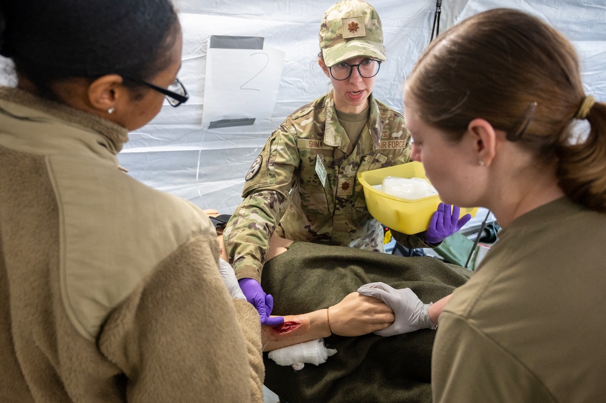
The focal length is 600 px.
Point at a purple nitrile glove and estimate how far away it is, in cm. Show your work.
Pixel: (444, 223)
Edges: (425, 240), (460, 209)
Apparent span = sqrt((460 - 425)^2 + (240 - 209)^2) = 47 px
Real span: about 15.6 cm
Distance from the camera = focal length * real span / apparent span = 600 * 15.6 / 47 = 199.1 cm
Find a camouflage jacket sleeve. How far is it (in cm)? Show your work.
Pixel: (262, 203)
Edges: (238, 277), (287, 127)
Apparent span = sqrt((287 - 238)^2 + (277 - 127)^2) = 158 px
Real span: about 50.9 cm
Distance from the camera = focal length * real span / apparent span = 600 * 50.9 / 158 = 193.3 cm
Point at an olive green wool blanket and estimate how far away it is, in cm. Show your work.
Pixel: (363, 353)
Edges: (279, 254), (430, 393)
Apparent span = sqrt((430 - 279)^2 + (393 - 254)^2) = 205 px
Real span: about 56.0 cm
Distance from the camera = focal length * real span / apparent span = 600 * 56.0 / 205 = 163.9 cm
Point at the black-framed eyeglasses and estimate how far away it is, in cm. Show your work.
Pixel: (170, 92)
Edges: (122, 76), (188, 97)
Apparent span = sqrt((188 - 122)^2 + (97 - 76)^2) = 69 px
Real span: about 12.7 cm
Distance from the camera = focal length * real span / apparent span = 600 * 12.7 / 69 = 110.4 cm
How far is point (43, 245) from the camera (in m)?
0.969
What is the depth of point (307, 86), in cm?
259.6
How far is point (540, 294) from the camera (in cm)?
105.6
